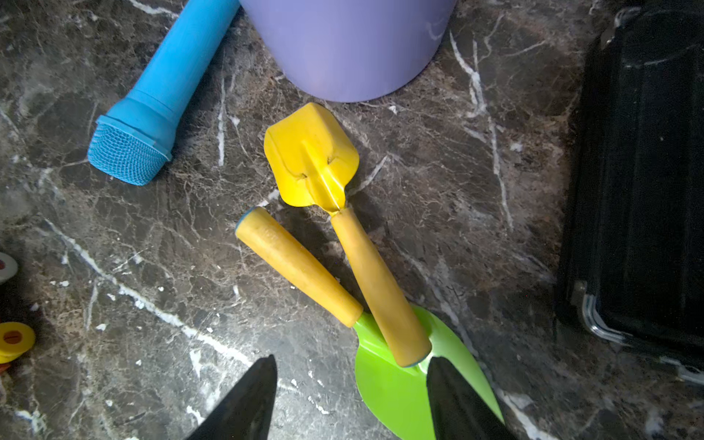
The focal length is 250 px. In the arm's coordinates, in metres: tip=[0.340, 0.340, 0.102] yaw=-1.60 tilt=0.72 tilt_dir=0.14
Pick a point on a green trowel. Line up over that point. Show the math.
Green trowel: at (385, 376)
Where the gripper would land: (365, 335)
Error right in the image ≈ 0.013 m
Error up in the image ≈ -0.025 m
Image right, in the arm's axes = (cos(yaw), sin(yaw)) = (cos(-1.60), sin(-1.60)) = (-0.029, -1.000)
Image up, in the arm's axes = (-sin(yaw), cos(yaw)) = (1.000, -0.029)
Move = error right × image right + error up × image up = 0.013 × (-0.029, -1.000) + (-0.025) × (1.000, -0.029) = (-0.025, -0.012) m
Goal = tip + move = (0.340, 0.340) + (-0.025, -0.012) = (0.315, 0.328) m
Distance to move = √((-0.025)² + (-0.012)²) = 0.028 m
Lined up already (within 0.02 m)? 0.028 ≥ 0.02, so no
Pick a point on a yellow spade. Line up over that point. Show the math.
Yellow spade: at (352, 239)
Where the gripper would land: (365, 335)
Error right in the image ≈ -0.007 m
Error up in the image ≈ 0.059 m
Image right, in the arm's axes = (cos(yaw), sin(yaw)) = (cos(-1.60), sin(-1.60)) = (-0.029, -1.000)
Image up, in the arm's axes = (-sin(yaw), cos(yaw)) = (1.000, -0.029)
Move = error right × image right + error up × image up = -0.007 × (-0.029, -1.000) + 0.059 × (1.000, -0.029) = (0.059, 0.005) m
Goal = tip + move = (0.340, 0.340) + (0.059, 0.005) = (0.399, 0.345) m
Distance to move = √(0.059² + 0.005²) = 0.059 m
Lined up already (within 0.02 m)? 0.059 ≥ 0.02, so no
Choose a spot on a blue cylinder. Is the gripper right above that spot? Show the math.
Blue cylinder: at (160, 87)
Where the gripper would land: (365, 335)
Error right in the image ≈ -0.161 m
Error up in the image ≈ 0.174 m
Image right, in the arm's axes = (cos(yaw), sin(yaw)) = (cos(-1.60), sin(-1.60)) = (-0.029, -1.000)
Image up, in the arm's axes = (-sin(yaw), cos(yaw)) = (1.000, -0.029)
Move = error right × image right + error up × image up = -0.161 × (-0.029, -1.000) + 0.174 × (1.000, -0.029) = (0.179, 0.156) m
Goal = tip + move = (0.340, 0.340) + (0.179, 0.156) = (0.519, 0.496) m
Distance to move = √(0.179² + 0.156²) = 0.237 m
Lined up (within 0.02 m)? 0.237 ≥ 0.02, so no
